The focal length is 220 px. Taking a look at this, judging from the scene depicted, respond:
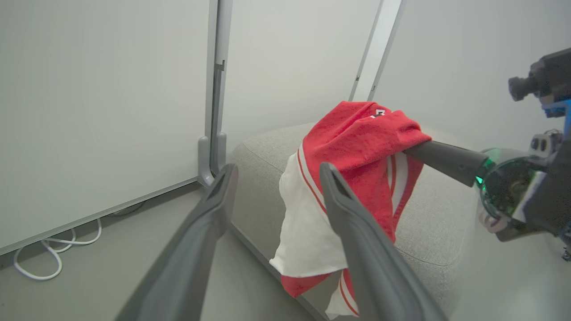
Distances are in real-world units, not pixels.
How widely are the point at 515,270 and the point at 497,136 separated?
0.629 meters

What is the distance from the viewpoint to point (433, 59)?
115.7 centimetres

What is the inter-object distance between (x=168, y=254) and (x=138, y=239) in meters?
0.742

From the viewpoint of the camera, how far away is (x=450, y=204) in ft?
1.446

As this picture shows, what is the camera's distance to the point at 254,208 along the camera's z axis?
51.9 cm

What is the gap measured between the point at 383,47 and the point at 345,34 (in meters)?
0.339

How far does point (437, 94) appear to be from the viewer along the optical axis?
1183 millimetres

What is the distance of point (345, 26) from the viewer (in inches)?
43.99

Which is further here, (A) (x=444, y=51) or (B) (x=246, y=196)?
(A) (x=444, y=51)

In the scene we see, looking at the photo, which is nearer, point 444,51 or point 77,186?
point 77,186

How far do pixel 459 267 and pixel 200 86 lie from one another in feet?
2.493

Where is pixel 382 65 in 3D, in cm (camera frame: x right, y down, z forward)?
(61.2, -55.8, 136.1)

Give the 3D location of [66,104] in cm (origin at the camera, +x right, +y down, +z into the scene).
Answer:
(-47.7, -10.7, 45.2)

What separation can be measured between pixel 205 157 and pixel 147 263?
14.90 inches

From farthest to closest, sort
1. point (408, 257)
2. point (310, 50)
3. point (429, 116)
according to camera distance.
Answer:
point (429, 116)
point (310, 50)
point (408, 257)

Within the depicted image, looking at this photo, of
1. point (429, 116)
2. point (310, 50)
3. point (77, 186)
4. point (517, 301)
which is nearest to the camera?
point (77, 186)

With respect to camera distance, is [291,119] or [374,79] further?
[374,79]

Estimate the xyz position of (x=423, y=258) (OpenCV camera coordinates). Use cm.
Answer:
(21.1, 16.1, 32.6)

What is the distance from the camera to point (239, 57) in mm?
748

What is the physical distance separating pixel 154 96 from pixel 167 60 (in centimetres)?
10.3

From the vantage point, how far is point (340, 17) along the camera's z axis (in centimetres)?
105.2

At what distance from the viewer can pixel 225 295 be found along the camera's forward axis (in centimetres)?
54.6

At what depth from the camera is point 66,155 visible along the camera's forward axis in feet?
1.601
